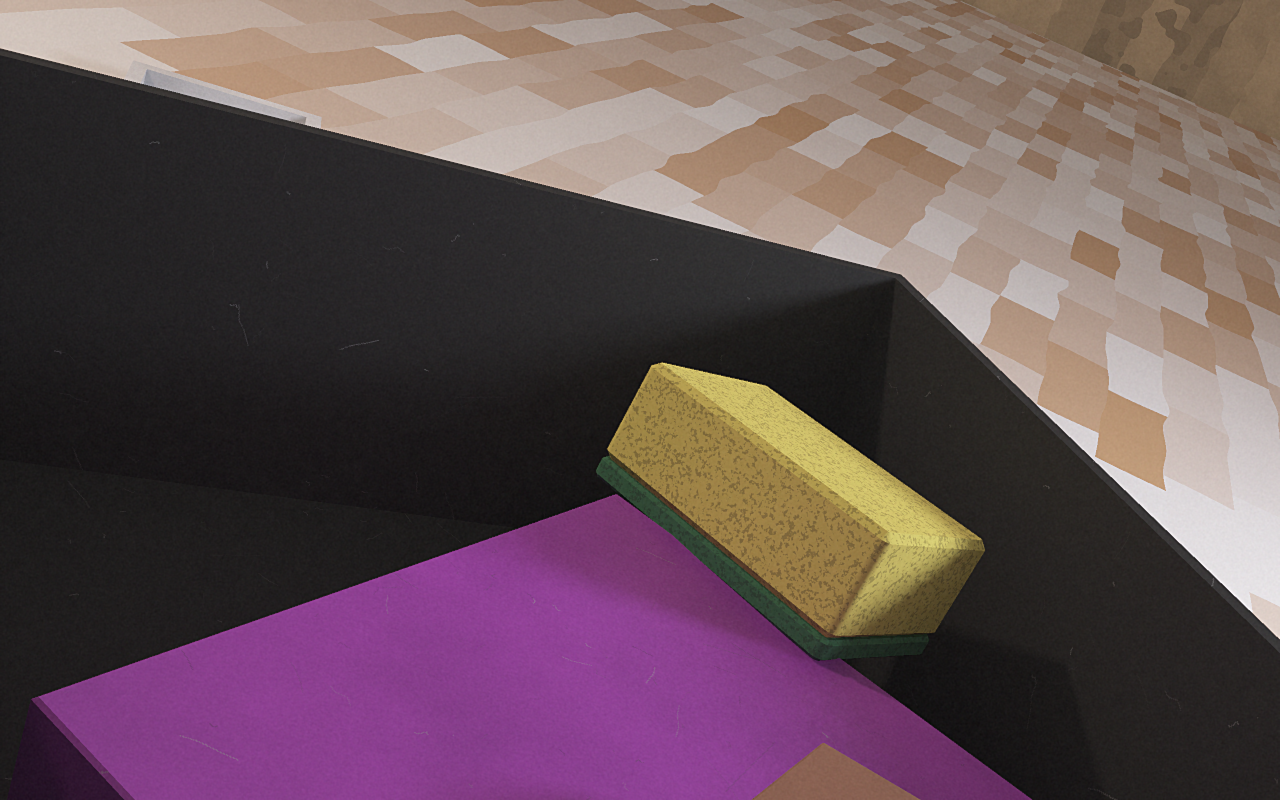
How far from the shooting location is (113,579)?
1.231 feet

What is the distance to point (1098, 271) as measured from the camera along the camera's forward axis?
3.826 feet

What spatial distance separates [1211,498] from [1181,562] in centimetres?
46.3

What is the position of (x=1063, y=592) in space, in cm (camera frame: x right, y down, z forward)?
(11.3, 5.1, 37.7)

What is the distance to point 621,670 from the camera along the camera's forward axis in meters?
0.303

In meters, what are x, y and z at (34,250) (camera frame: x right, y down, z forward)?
(-0.161, -0.040, 0.375)

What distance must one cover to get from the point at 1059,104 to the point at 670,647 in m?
1.900

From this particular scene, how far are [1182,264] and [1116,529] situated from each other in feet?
3.446

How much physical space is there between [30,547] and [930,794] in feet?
0.785

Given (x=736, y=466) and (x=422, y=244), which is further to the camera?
(x=422, y=244)

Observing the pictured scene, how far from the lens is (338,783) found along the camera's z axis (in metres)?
0.243

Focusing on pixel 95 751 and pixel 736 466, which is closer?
pixel 95 751

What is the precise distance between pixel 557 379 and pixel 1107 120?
1.846 metres

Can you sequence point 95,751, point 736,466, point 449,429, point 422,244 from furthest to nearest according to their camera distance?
point 449,429 → point 422,244 → point 736,466 → point 95,751

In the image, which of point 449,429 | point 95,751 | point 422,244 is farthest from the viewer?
point 449,429

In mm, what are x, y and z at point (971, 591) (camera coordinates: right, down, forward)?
(96, 56, 410)

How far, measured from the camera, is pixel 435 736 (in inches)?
10.35

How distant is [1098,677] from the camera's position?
1.186 feet

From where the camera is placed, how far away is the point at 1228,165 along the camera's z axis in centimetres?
216.2

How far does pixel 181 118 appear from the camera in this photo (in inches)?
14.52

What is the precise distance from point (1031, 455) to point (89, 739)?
26.3 cm

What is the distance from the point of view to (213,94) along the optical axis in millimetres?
709
